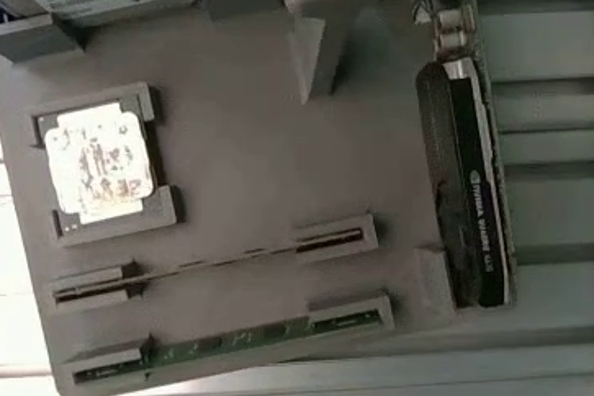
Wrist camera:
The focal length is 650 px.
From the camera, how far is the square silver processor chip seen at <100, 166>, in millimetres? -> 284mm
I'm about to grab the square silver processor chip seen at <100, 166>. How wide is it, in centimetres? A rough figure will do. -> 4cm
